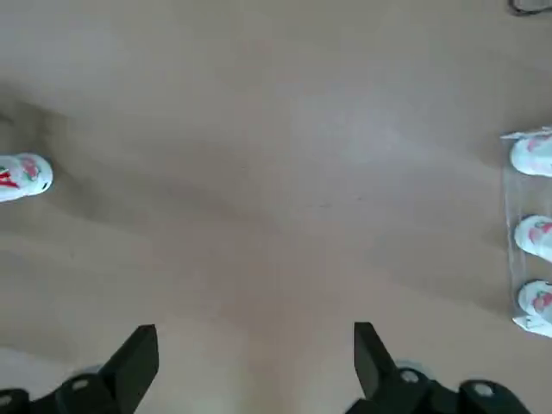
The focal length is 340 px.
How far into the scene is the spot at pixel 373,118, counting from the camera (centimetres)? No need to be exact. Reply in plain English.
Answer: The spot at pixel 373,118 lies at roughly 54 centimetres from the camera.
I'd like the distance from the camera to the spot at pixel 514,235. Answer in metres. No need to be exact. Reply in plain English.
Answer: The distance between the lens and the spot at pixel 514,235 is 0.57 metres.
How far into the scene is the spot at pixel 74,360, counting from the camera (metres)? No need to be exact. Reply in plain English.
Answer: Looking through the camera, the spot at pixel 74,360 is about 0.63 metres away.
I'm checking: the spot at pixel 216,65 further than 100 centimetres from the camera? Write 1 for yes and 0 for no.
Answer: 0
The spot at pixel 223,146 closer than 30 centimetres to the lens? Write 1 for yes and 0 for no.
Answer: 0
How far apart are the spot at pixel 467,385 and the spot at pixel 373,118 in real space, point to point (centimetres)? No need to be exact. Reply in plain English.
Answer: The distance of the spot at pixel 467,385 from the spot at pixel 373,118 is about 50 centimetres.
